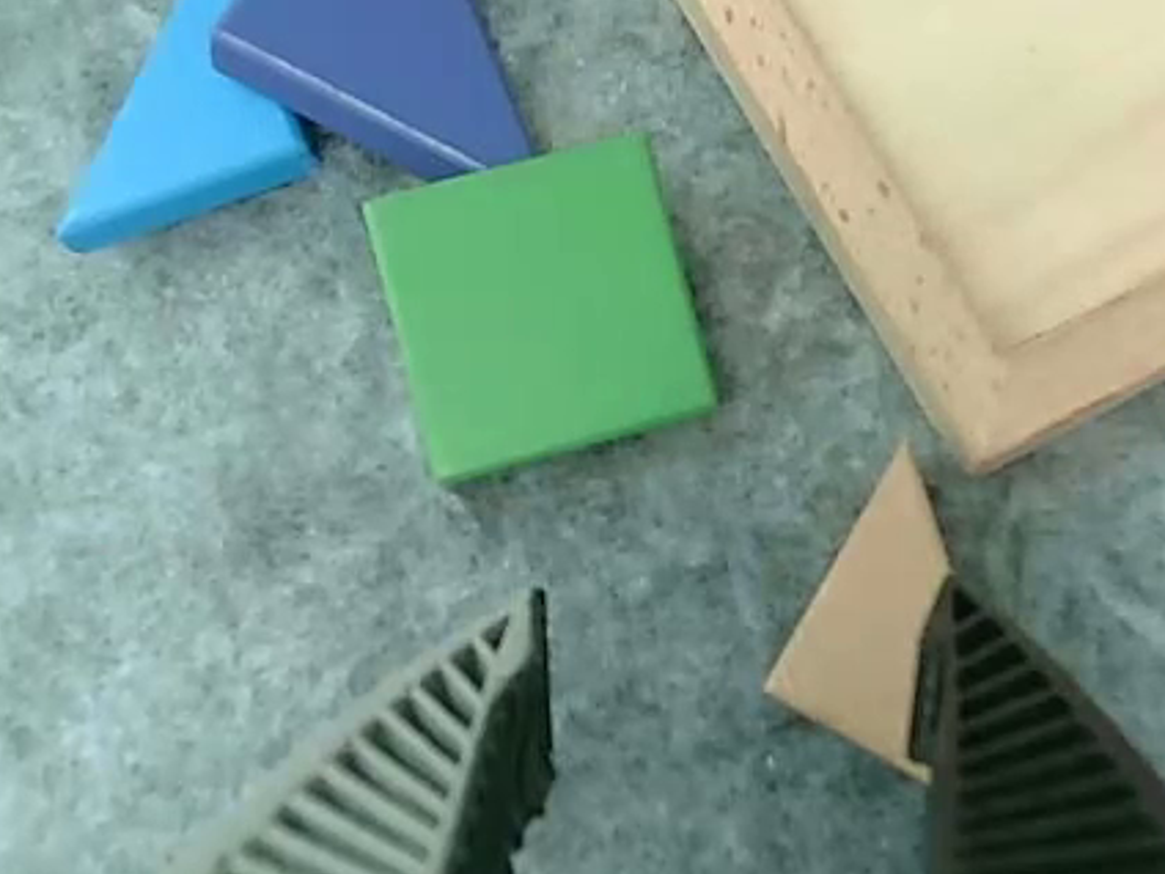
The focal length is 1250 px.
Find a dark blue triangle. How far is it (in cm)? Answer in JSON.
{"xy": [380, 12], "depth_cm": 14.5}
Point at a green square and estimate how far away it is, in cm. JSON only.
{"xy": [534, 303], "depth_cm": 13.1}
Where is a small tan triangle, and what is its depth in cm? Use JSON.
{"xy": [861, 625], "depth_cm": 13.2}
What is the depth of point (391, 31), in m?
0.145
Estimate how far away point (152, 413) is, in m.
0.147
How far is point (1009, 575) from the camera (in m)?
0.140
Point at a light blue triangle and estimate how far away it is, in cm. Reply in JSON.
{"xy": [174, 114], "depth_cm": 14.8}
